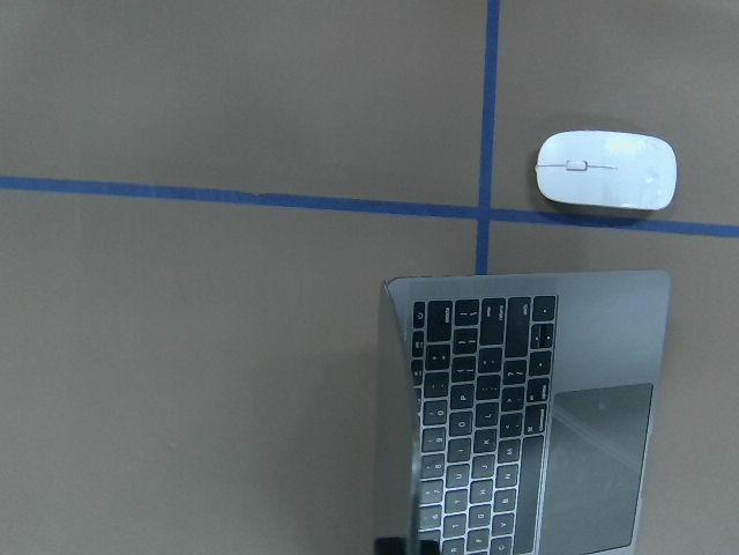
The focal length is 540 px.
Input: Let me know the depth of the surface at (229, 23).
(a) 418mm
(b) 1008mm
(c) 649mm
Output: (a) 418mm
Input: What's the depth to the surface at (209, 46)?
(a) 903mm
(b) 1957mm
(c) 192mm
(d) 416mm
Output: (d) 416mm
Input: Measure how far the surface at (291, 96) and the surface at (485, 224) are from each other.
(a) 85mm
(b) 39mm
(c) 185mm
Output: (c) 185mm
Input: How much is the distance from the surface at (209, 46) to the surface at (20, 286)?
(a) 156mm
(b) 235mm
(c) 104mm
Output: (b) 235mm
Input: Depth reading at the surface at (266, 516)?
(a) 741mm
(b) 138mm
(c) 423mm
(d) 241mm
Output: (c) 423mm
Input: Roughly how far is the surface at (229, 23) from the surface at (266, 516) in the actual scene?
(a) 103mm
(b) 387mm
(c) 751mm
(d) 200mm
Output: (b) 387mm
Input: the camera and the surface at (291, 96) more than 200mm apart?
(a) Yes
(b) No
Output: (a) Yes
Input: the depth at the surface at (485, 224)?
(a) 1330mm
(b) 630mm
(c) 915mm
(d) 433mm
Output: (d) 433mm
